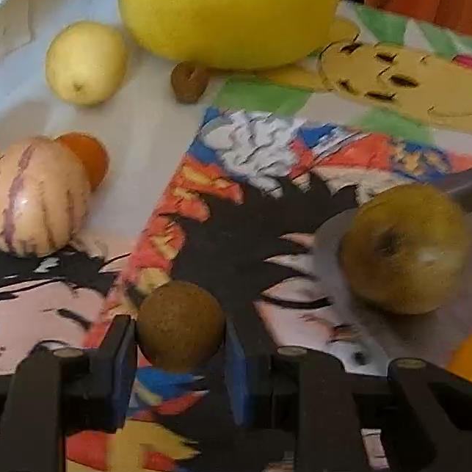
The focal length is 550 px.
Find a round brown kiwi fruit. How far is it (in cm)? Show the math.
Position in the image: (180, 318)
Opposite edges: (180, 281), (180, 372)
Span in pixels = 372 - 281 = 91 px
Real span ≈ 2.6 cm
Depth = focal length × real span / span in pixels = 550 × 2.6 / 91 = 15.7 cm
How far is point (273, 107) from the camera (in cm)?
35.7
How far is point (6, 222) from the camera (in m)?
0.22
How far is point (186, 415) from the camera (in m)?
0.18
